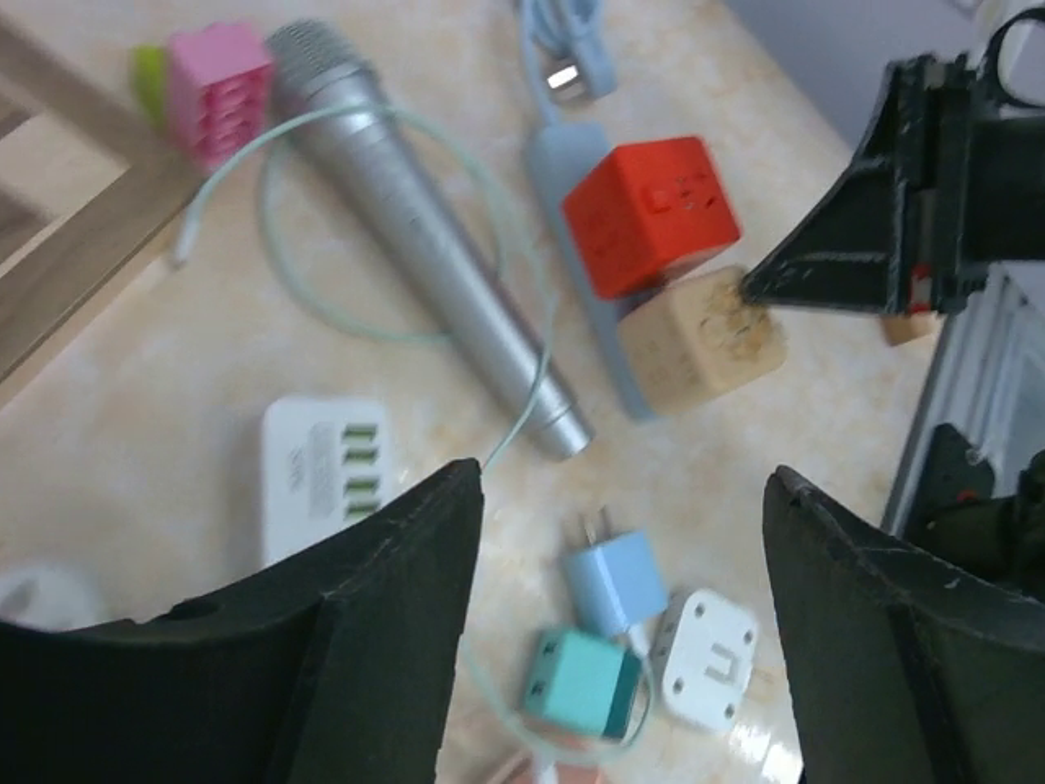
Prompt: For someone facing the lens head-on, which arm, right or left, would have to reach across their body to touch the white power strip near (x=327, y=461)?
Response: left

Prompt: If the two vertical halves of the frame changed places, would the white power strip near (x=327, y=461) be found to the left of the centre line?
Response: no

